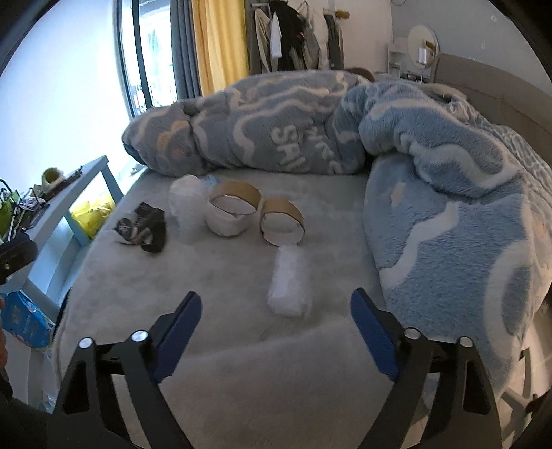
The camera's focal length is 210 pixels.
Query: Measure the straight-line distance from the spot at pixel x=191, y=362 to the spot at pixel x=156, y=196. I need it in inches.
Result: Measured in 3D, the distance from the spot at pixel x=191, y=362 to the spot at pixel x=156, y=196 is 11.9 inches.
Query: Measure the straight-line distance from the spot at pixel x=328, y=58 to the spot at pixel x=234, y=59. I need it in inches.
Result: Measured in 3D, the distance from the spot at pixel x=328, y=58 to the spot at pixel x=234, y=59 is 33.1 inches.
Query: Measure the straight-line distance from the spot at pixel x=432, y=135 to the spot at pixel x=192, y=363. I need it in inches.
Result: Measured in 3D, the distance from the spot at pixel x=432, y=135 to the spot at pixel x=192, y=363 is 11.4 inches.
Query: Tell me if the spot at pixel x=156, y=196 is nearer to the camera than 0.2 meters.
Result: no
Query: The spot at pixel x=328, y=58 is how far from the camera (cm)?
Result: The distance between the lens and the spot at pixel x=328, y=58 is 138.0 centimeters.
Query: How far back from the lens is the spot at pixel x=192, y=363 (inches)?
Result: The depth of the spot at pixel x=192, y=363 is 5.3 inches.
